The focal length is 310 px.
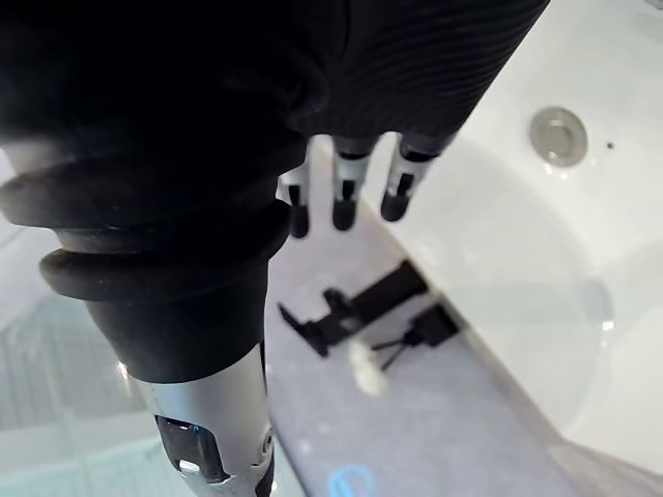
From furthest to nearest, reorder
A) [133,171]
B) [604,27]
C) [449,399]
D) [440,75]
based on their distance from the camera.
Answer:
[449,399], [604,27], [440,75], [133,171]

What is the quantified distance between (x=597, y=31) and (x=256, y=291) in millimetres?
262

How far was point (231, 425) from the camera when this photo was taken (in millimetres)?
80

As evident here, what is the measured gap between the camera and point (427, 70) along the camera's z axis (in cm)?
6.5

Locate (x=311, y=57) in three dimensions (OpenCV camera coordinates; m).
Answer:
(-0.002, -0.035, 0.054)

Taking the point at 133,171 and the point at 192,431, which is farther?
the point at 192,431

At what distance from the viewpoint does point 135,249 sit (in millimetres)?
53

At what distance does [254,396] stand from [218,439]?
13mm

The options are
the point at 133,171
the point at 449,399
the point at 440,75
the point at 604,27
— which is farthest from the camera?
the point at 449,399

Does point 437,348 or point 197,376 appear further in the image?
point 437,348

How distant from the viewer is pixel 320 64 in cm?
5.7

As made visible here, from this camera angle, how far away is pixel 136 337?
0.062m

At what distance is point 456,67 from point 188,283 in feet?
0.225

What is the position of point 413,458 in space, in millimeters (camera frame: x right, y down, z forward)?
(118, 259, 412)

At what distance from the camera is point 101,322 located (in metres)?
0.061

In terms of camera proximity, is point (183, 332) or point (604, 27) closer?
point (183, 332)

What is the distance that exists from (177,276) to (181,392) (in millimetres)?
32

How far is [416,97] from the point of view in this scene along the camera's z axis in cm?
7.3

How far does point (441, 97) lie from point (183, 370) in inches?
3.35

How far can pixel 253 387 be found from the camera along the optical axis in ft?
0.272

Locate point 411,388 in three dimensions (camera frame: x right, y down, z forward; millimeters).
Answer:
(122, 177, 436)

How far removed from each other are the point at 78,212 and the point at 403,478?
1.594 feet

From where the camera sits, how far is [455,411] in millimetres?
414
